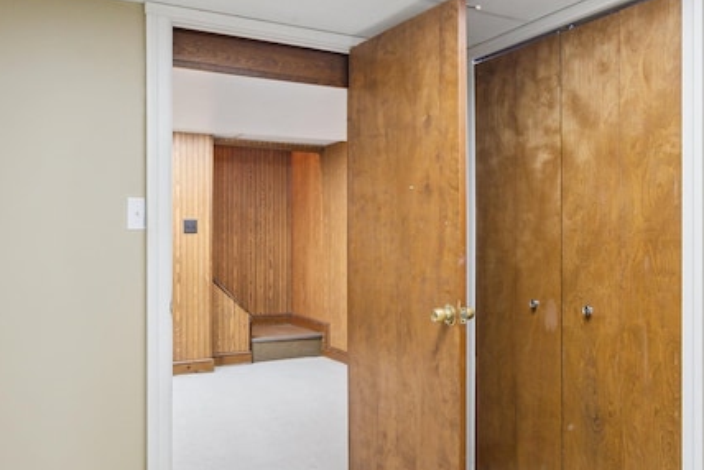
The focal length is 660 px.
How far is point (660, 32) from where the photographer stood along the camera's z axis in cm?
221

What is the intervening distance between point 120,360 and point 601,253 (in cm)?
190

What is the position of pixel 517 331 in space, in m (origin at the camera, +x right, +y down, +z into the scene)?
(0.74, 0.43, 2.90)

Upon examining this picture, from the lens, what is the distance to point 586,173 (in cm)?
251

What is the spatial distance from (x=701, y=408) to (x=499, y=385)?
1.06m

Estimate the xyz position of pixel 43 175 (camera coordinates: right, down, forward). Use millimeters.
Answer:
(-1131, -223, 2534)

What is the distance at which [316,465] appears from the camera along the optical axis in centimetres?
348

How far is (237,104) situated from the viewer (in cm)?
467

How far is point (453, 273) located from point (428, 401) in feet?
1.74

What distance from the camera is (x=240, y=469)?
347 cm

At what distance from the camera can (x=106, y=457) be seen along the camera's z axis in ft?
8.58

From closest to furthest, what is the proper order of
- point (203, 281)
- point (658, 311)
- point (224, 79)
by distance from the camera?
point (658, 311), point (224, 79), point (203, 281)

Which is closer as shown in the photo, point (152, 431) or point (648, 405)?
point (648, 405)

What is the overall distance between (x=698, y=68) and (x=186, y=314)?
15.8 feet

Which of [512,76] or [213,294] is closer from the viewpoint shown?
[512,76]

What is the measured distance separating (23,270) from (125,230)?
0.37 metres

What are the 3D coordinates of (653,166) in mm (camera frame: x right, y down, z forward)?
(1066, -241, 2234)

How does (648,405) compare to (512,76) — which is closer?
(648,405)

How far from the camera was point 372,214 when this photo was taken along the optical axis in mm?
2877

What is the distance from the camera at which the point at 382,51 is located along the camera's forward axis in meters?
2.79

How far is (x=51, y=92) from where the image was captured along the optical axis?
8.35 feet

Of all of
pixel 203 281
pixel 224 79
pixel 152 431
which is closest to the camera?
pixel 152 431

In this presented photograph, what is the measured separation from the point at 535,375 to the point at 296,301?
5.01 m
